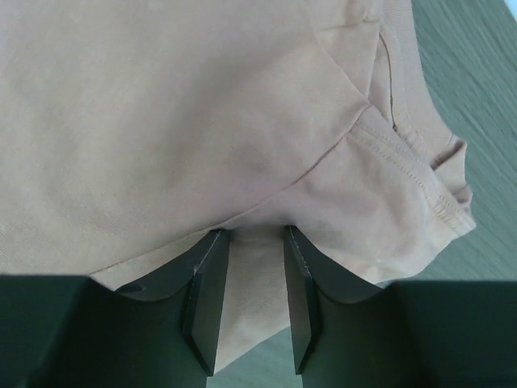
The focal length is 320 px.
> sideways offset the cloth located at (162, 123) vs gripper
The left-right offset of the cloth located at (162, 123) with respect to the end effector is 39 millimetres to the left.
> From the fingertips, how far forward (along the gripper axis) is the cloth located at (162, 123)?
The fingertips would draw even with the cloth located at (162, 123) after a forward move of 29 millimetres.
